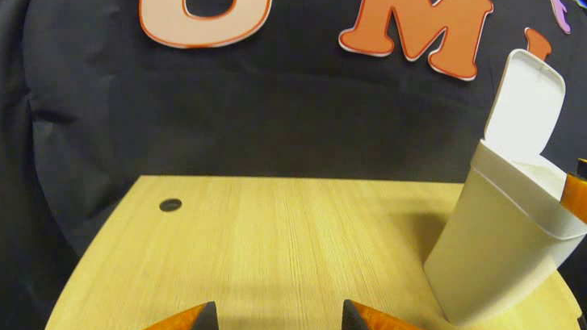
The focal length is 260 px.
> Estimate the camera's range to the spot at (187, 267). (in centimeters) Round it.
That's 34cm.
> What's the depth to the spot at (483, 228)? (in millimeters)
I'd estimate 268mm.
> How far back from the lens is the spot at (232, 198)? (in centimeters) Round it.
It's about 50cm away.
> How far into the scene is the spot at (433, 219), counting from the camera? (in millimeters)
Roughly 503mm.
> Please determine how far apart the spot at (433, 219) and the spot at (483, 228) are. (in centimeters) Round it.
Roughly 24cm in a straight line.
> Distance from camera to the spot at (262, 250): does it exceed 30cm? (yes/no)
yes
